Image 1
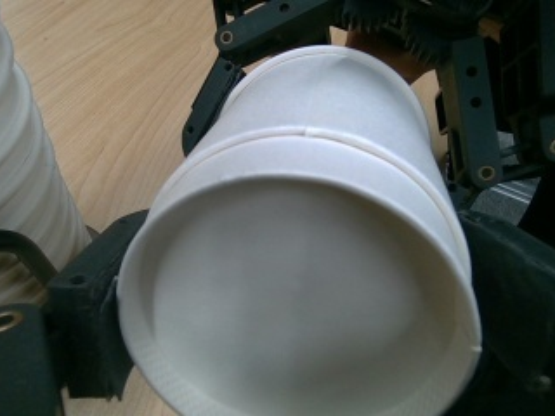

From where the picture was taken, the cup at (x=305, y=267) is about 67mm away.
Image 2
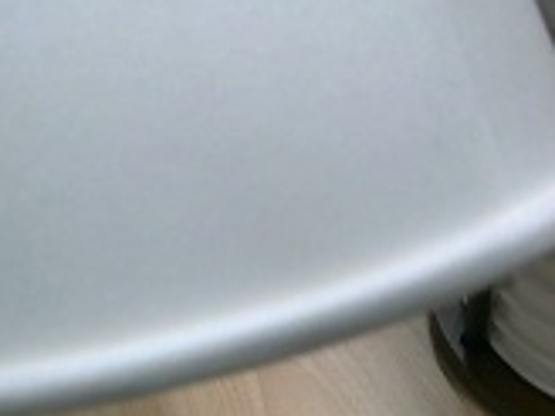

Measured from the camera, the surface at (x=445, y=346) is 248mm away.
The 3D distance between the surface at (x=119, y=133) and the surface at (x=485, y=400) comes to 215mm.
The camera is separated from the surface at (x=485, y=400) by 238mm.
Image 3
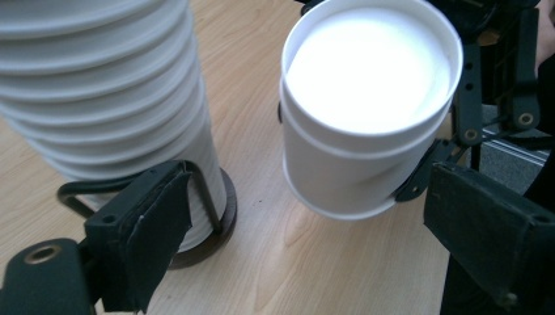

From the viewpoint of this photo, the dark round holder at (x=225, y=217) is 251mm away.
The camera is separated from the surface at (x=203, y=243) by 236mm.
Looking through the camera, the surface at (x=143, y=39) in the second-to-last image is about 46mm away.
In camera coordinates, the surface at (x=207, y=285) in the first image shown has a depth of 70mm.
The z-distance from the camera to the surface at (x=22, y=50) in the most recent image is 86mm.
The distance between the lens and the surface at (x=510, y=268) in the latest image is 63mm.
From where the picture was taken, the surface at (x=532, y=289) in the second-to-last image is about 204mm away.
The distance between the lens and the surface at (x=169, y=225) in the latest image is 83mm.
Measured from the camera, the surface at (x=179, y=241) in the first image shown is 67mm away.
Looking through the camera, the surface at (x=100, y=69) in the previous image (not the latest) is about 45mm away.
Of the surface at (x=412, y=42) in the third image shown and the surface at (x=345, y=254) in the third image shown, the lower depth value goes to the surface at (x=412, y=42) in the third image shown.
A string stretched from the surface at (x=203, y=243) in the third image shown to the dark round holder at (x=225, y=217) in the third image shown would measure 29mm.
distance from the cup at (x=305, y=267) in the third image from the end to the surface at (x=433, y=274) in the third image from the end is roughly 22mm
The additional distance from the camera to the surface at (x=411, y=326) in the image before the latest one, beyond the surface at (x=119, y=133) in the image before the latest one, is 214mm.
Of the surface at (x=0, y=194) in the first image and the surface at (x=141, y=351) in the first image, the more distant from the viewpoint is the surface at (x=0, y=194) in the first image.
